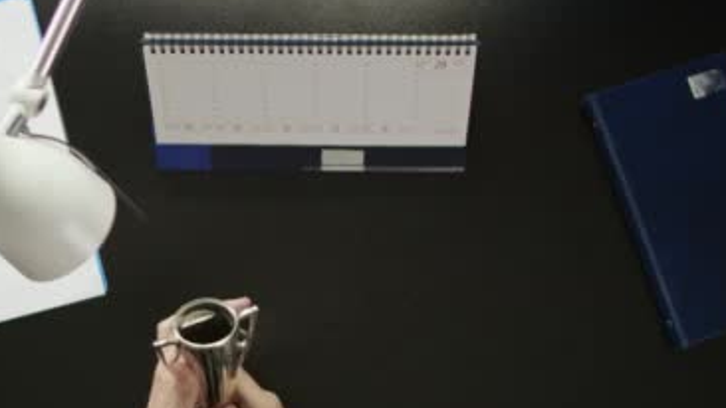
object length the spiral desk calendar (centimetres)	26.9
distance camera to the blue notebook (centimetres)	84.1
